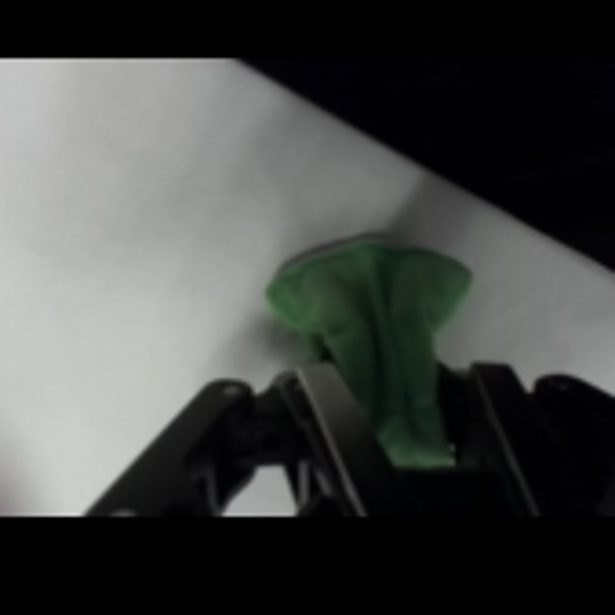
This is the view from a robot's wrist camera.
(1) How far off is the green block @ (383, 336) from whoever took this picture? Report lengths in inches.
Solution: 5.3 inches.
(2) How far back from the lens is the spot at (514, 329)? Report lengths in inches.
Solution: 6.9 inches.
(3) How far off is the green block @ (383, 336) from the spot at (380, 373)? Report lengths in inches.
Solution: 0.4 inches.
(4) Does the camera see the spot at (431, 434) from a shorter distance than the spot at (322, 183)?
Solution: Yep.
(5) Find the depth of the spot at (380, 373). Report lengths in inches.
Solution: 5.2 inches.
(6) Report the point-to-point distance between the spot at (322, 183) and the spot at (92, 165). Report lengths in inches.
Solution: 3.3 inches.
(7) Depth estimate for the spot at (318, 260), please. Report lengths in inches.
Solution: 5.9 inches.
